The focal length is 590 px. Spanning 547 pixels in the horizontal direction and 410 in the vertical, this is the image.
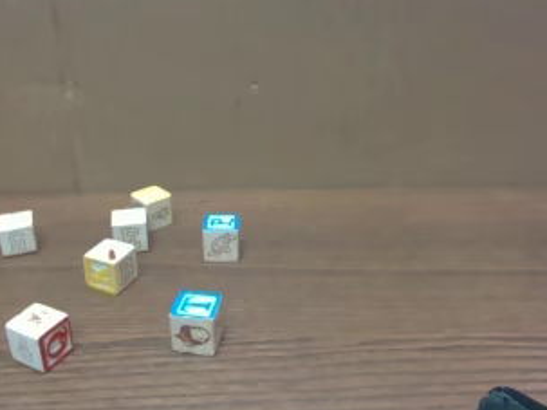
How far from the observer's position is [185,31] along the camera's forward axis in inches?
22.37

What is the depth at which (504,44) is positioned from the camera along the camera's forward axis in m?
0.592

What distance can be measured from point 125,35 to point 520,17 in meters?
0.377

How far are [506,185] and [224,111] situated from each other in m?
0.310

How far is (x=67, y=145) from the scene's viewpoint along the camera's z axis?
2.007 ft

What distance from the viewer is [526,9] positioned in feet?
1.897

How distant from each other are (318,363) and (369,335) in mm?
49

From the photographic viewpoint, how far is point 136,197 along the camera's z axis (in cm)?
54.1

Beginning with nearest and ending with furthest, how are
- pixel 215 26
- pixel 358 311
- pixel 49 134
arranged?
pixel 358 311, pixel 215 26, pixel 49 134

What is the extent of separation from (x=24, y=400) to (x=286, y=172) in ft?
1.216

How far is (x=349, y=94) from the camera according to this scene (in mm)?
605

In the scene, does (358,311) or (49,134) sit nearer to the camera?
(358,311)

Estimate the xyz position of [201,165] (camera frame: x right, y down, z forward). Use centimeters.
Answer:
(-7.9, -4.3, 62.9)

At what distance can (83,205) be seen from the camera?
600 millimetres

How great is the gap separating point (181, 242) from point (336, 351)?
192 millimetres

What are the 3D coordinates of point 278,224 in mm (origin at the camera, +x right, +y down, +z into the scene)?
(3, 19, 566)

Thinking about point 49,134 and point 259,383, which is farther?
point 49,134

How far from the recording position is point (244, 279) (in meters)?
0.477

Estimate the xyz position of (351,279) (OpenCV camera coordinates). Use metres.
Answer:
(0.060, 0.059, 0.480)

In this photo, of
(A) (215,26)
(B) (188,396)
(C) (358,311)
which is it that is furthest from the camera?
(A) (215,26)

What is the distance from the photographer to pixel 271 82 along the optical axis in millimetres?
595

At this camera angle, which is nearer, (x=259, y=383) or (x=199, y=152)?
(x=259, y=383)

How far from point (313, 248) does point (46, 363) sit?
249 mm
